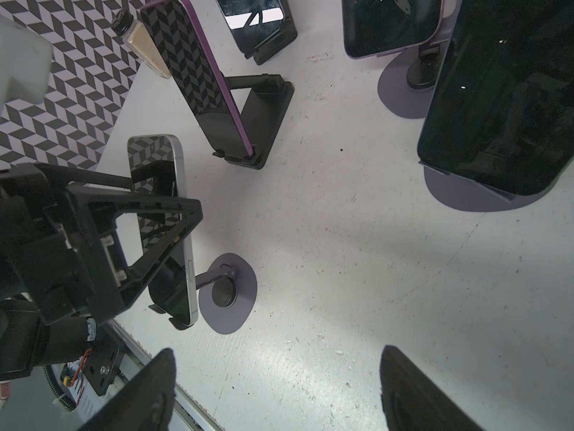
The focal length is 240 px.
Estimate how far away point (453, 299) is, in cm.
17.9
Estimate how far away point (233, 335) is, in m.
0.27
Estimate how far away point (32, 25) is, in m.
0.47
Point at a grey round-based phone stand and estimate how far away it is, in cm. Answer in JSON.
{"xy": [229, 291], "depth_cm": 27.3}
